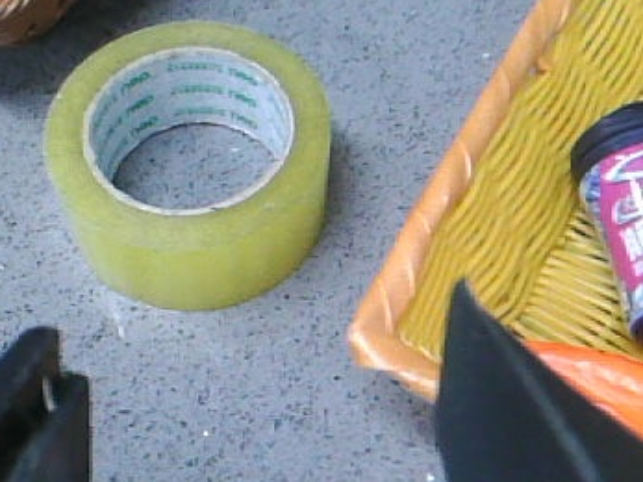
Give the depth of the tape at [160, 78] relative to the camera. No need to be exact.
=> approximately 15 inches
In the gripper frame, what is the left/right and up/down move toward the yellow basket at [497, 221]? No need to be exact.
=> right by 3 inches and down by 3 inches
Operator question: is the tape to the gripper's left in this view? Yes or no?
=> yes
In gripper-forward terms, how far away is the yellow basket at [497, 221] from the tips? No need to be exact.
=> approximately 8 inches
